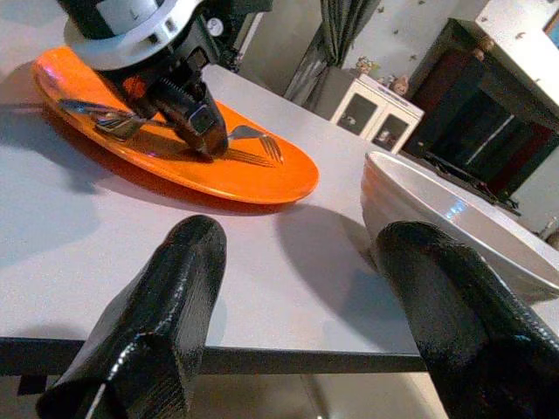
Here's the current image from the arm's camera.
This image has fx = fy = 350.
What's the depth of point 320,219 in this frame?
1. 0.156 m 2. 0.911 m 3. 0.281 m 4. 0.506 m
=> 3. 0.281 m
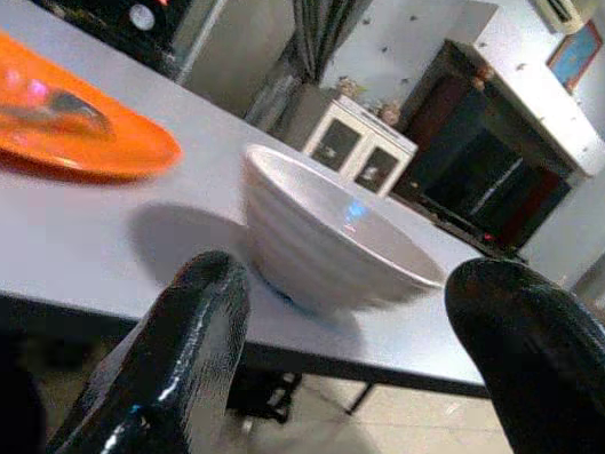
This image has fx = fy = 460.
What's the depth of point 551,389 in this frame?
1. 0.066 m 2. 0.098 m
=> 1. 0.066 m
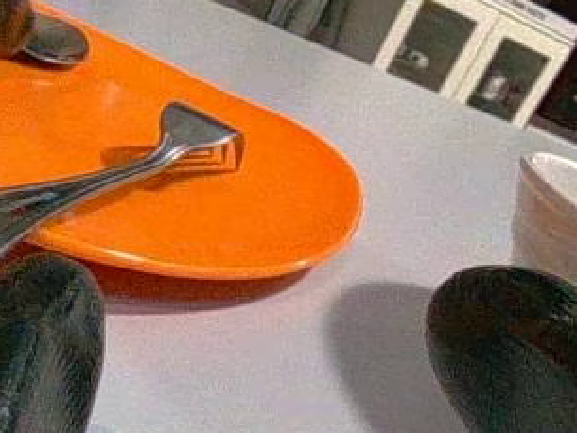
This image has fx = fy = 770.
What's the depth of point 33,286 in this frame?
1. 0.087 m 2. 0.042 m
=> 1. 0.087 m
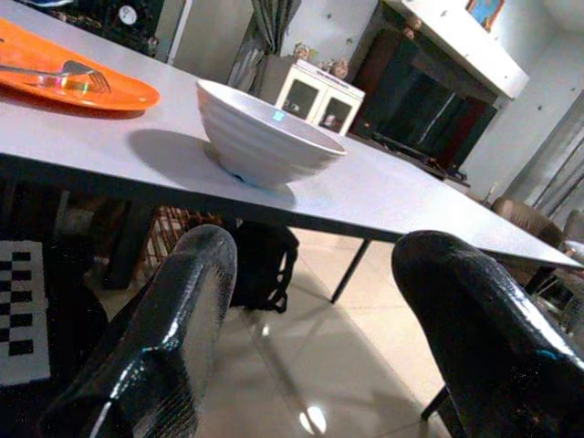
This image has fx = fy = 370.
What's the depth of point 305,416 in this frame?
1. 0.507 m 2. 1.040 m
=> 2. 1.040 m
